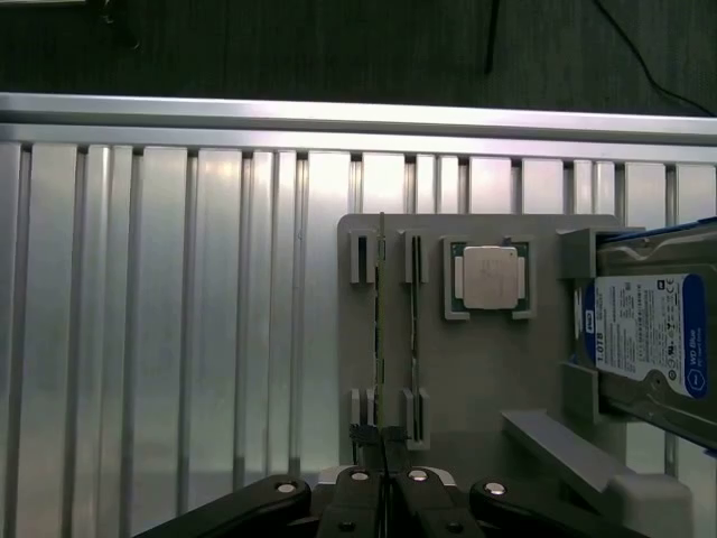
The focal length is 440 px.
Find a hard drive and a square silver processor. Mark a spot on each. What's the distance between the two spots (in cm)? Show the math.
Hard drive: at (648, 308), depth: about 23.5 cm
Square silver processor: at (489, 266), depth: about 30.0 cm
Gap in the image plane: about 7.1 cm
Depth gap = 30.0 - 23.5 = 6.5 cm
Distance = sqrt(gap in the image plane^2 + depth gap^2) = sqrt(7.1^2 + 6.5^2) = 9.6 cm
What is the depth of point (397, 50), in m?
1.186
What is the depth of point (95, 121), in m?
0.318
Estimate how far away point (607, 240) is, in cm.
27.5
